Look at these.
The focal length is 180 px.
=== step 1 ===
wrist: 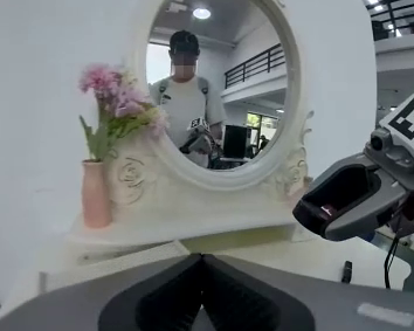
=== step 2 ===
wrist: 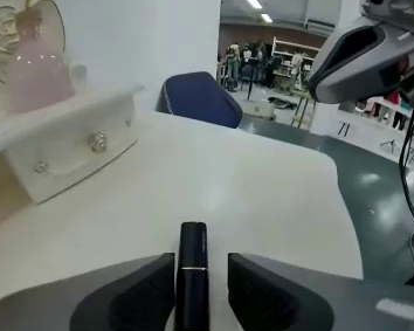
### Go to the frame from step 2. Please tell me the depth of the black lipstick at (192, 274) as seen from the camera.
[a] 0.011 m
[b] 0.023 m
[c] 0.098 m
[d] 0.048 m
c

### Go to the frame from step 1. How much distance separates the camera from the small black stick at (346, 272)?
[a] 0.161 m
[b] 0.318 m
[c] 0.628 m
b

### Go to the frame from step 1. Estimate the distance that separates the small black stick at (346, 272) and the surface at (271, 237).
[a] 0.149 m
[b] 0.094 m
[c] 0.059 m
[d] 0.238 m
d

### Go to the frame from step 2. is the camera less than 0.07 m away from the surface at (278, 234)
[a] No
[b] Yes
a

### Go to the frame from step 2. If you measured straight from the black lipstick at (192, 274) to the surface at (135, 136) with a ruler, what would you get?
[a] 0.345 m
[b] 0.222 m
b

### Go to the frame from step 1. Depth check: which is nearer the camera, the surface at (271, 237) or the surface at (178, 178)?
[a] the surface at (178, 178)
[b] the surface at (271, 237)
a

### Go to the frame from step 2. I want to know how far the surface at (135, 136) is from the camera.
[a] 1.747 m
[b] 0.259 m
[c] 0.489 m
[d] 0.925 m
b

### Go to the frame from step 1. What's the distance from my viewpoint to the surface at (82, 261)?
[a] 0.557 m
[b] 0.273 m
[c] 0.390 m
b

